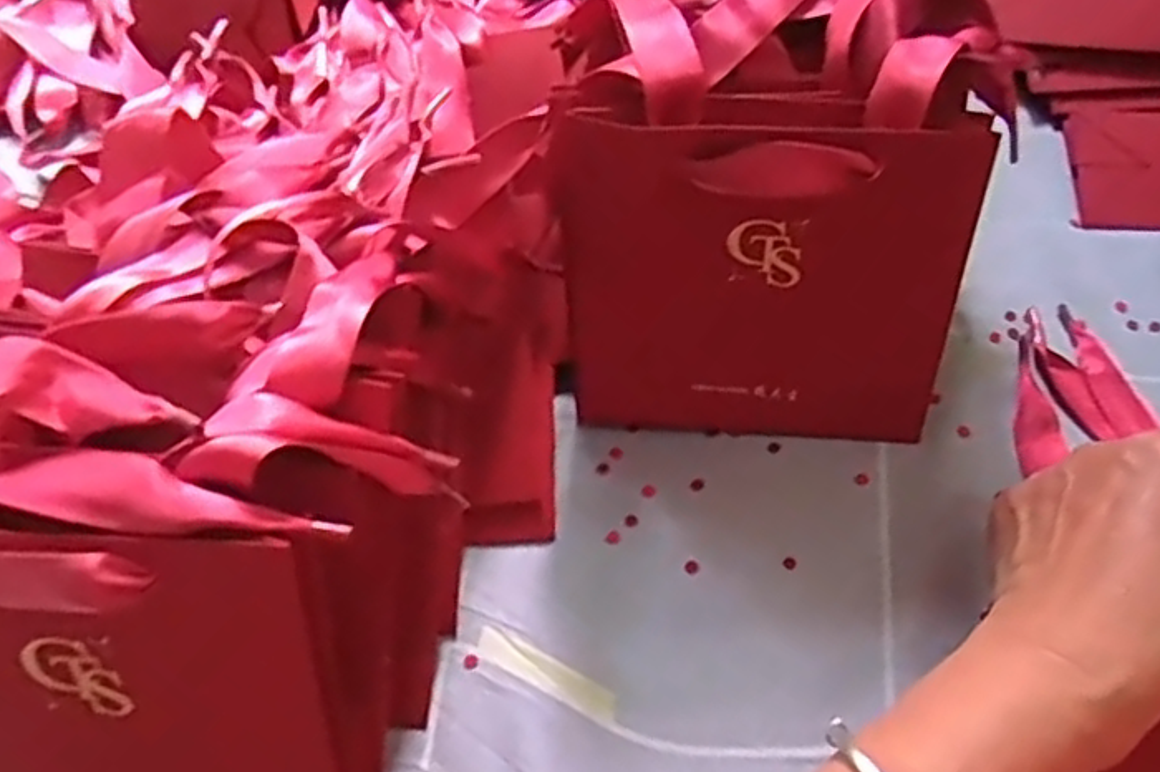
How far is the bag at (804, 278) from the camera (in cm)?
34.8
